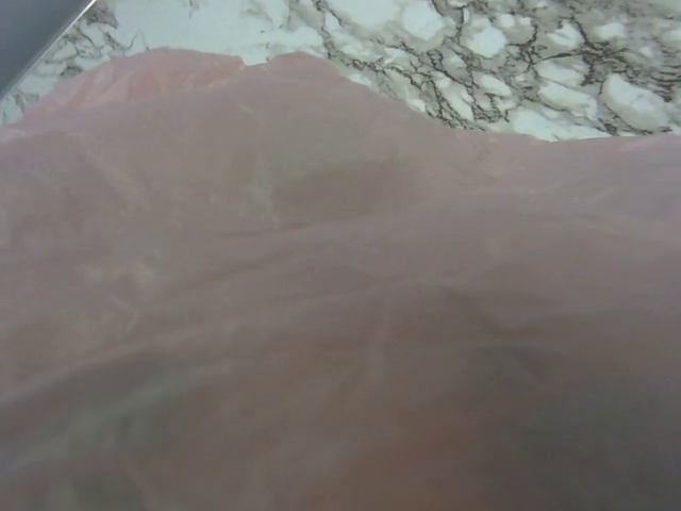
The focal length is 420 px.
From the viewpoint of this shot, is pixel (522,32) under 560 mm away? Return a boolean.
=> True
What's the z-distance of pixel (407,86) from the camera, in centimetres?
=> The depth is 26 cm.
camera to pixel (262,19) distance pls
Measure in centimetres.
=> Roughly 30 cm.
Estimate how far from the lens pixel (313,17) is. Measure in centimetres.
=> Approximately 29 cm.
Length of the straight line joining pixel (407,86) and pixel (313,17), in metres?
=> Around 0.09 m.
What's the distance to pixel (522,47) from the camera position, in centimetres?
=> 25 cm.
